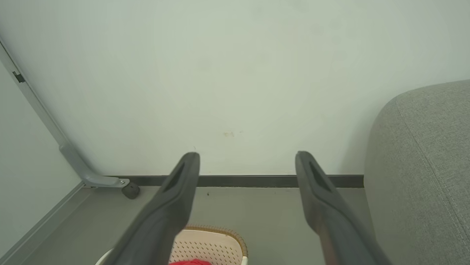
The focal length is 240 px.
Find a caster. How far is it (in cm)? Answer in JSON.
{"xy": [130, 189], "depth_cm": 84.6}
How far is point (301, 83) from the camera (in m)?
0.55
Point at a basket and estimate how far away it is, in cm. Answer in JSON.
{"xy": [211, 244], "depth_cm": 52.6}
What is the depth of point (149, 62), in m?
0.60
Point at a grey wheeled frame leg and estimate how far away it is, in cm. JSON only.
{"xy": [92, 179], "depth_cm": 87.4}
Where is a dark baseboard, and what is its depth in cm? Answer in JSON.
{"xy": [345, 181], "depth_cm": 68.6}
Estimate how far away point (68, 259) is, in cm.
70.0
